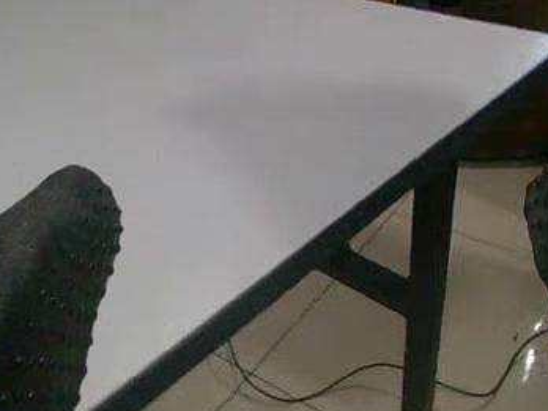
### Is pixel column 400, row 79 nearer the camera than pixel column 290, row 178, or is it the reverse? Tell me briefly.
Pixel column 290, row 178 is nearer the lens.

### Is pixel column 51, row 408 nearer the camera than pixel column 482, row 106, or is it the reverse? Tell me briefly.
Pixel column 51, row 408 is nearer the lens.

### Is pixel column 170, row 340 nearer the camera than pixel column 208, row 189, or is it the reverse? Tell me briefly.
Pixel column 170, row 340 is nearer the lens.

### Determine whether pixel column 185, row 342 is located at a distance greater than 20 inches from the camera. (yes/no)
no

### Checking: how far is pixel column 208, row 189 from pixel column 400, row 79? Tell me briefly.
Around 6.4 inches, point to point.

